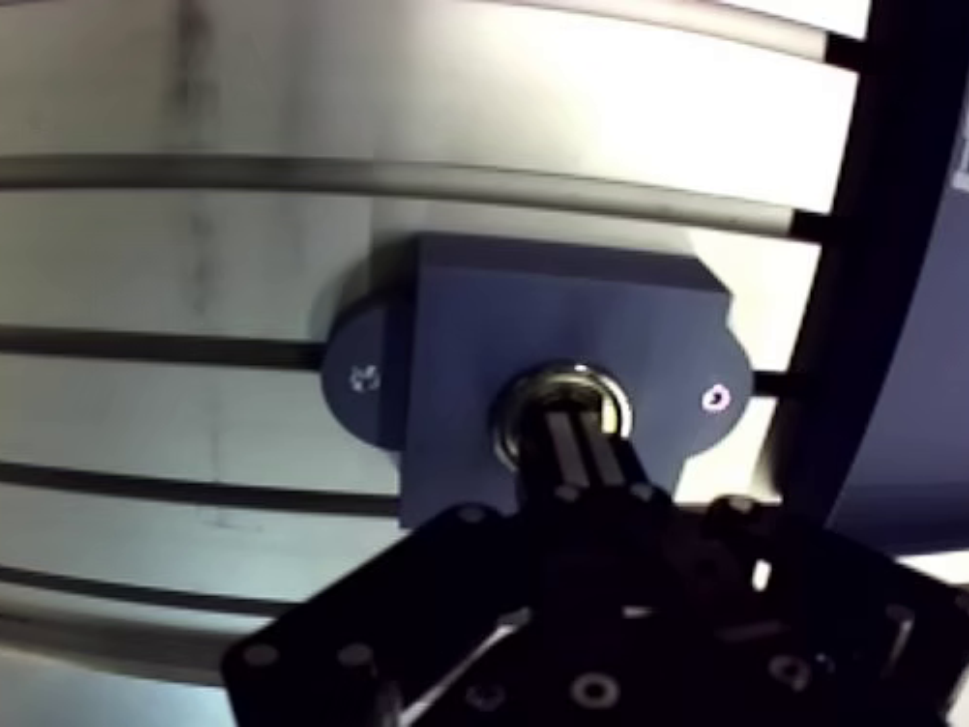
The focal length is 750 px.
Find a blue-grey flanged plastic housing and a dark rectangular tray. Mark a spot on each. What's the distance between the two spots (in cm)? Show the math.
Blue-grey flanged plastic housing: pixel (542, 310), depth ≈ 16.5 cm
Dark rectangular tray: pixel (958, 329), depth ≈ 19.3 cm
Offset across the image ≈ 14.1 cm
Depth offset = 19.3 - 16.5 = 2.8 cm
Distance = √(offset across the image² + depth offset²) = √(14.1² + 2.8²) = 14.4 cm
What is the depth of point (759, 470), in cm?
22.1
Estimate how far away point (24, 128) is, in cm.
16.1
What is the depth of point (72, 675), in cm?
24.6
